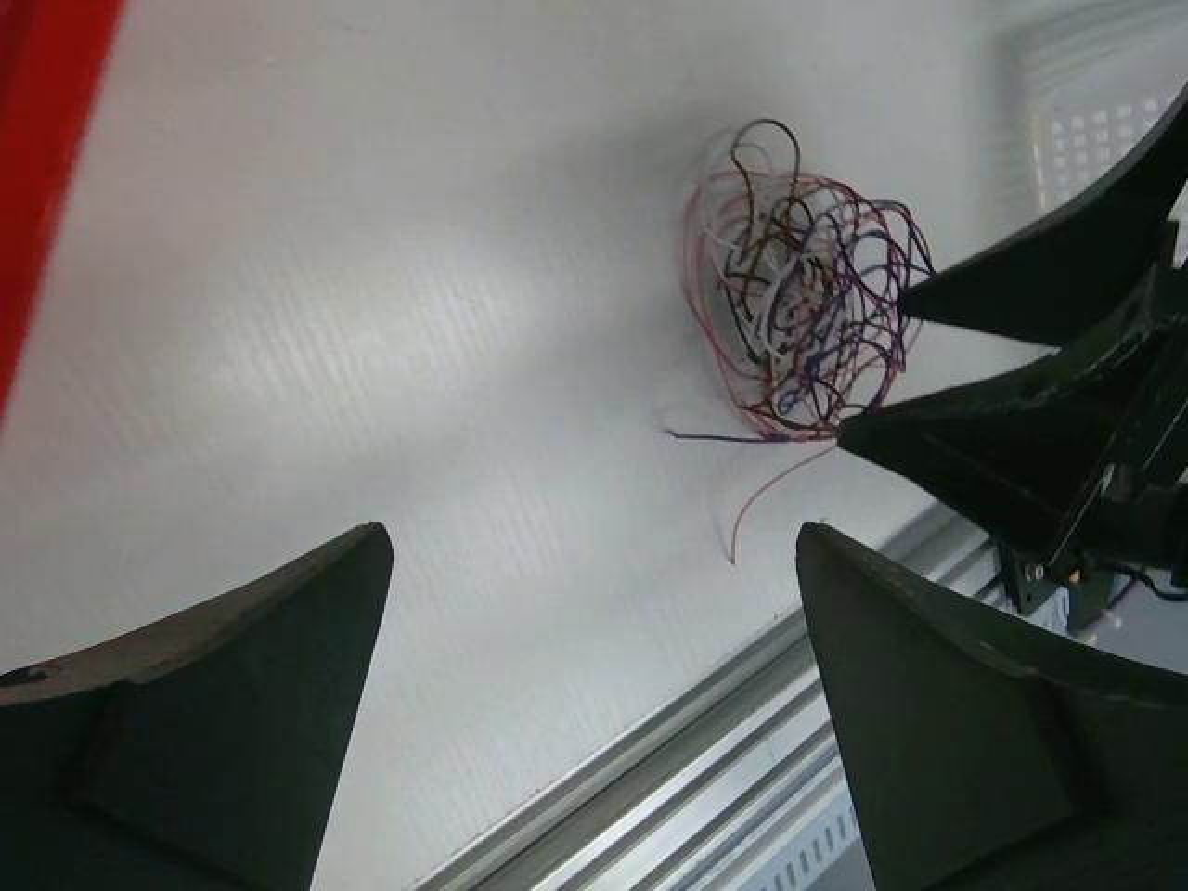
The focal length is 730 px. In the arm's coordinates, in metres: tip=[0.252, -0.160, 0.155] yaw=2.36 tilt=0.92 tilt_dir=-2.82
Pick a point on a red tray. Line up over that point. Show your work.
Red tray: pixel (56, 41)
Going straight down, the gripper lands at: (377, 479)
Gap right in the image ≈ -0.087 m
Gap up in the image ≈ 0.112 m
Image right, in the arm's axes = (cos(yaw), sin(yaw)) = (cos(2.36), sin(2.36)) = (-0.710, 0.704)
Image up, in the arm's axes = (-sin(yaw), cos(yaw)) = (-0.704, -0.710)
Move = gap right × image right + gap up × image up = -0.087 × (-0.710, 0.704) + 0.112 × (-0.704, -0.710) = (-0.017, -0.141) m
Goal = tip + move = (0.252, -0.160) + (-0.017, -0.141) = (0.235, -0.301) m
Length of the move = √((-0.017)² + (-0.141)²) = 0.142 m
Lined up before the move (within 0.02 m)? 0.142 ≥ 0.02, so no
